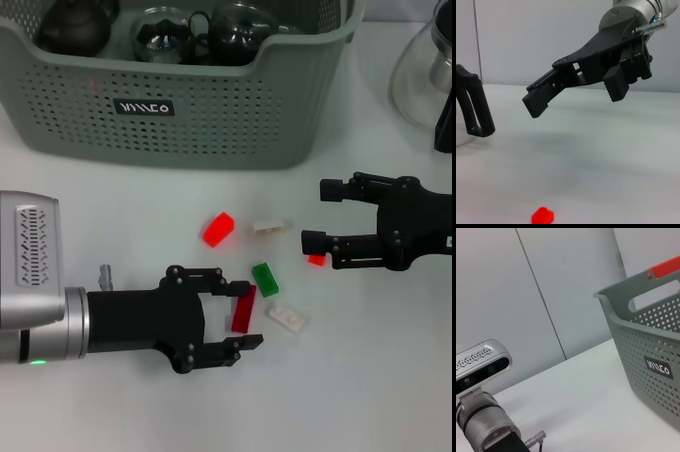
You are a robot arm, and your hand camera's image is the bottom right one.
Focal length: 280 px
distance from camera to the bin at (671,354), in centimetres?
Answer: 32.0
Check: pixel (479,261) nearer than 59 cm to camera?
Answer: No
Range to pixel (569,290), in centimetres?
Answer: 84.6
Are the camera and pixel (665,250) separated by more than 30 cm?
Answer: Yes
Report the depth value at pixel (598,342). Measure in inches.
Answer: 35.6
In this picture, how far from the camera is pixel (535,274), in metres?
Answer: 0.807
